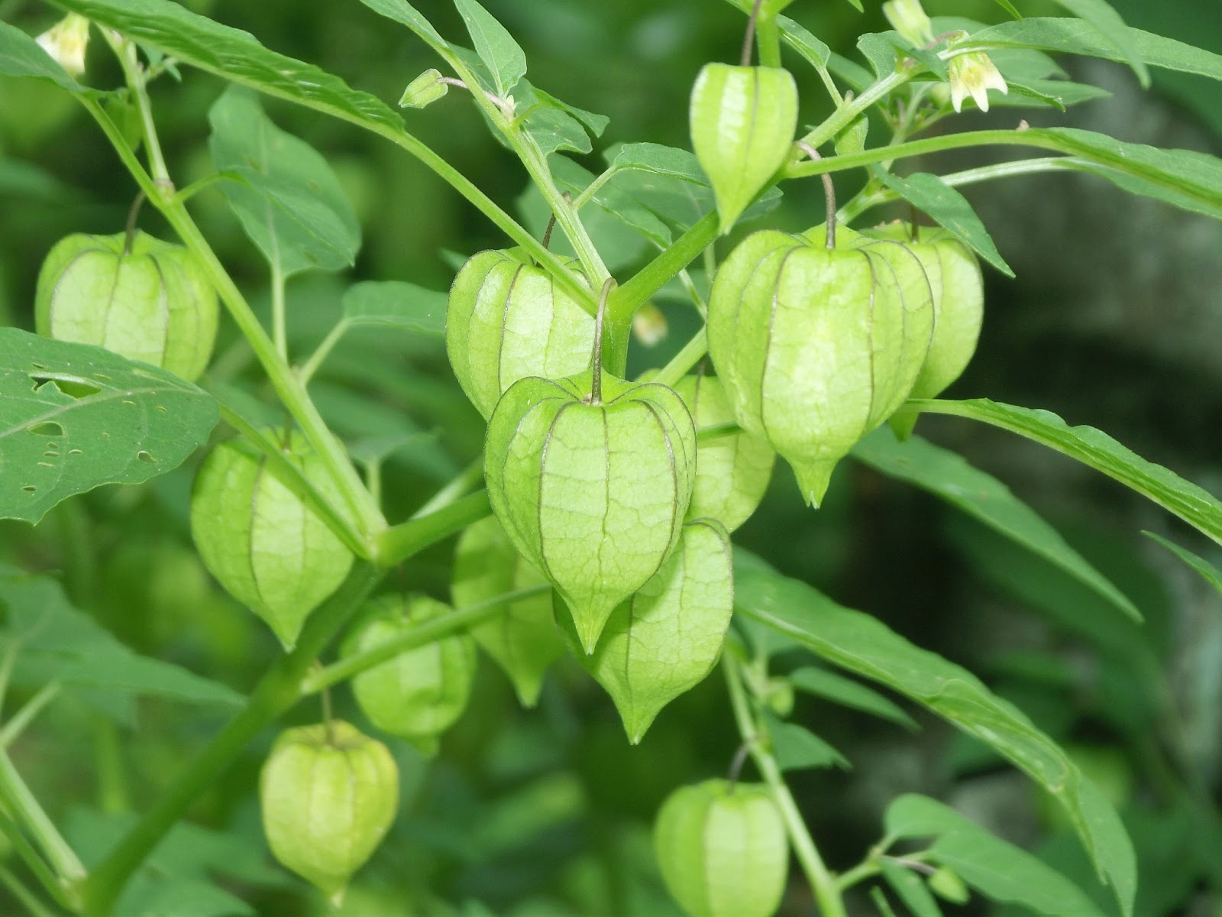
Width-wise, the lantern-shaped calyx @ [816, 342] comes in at 2.4 cm.
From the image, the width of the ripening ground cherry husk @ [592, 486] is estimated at 2.2 cm.
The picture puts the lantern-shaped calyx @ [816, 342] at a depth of 23.0 cm.
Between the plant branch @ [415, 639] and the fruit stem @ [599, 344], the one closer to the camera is the fruit stem.
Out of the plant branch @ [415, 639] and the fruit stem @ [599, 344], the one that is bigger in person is the plant branch.
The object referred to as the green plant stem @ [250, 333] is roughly 6.7 cm long.
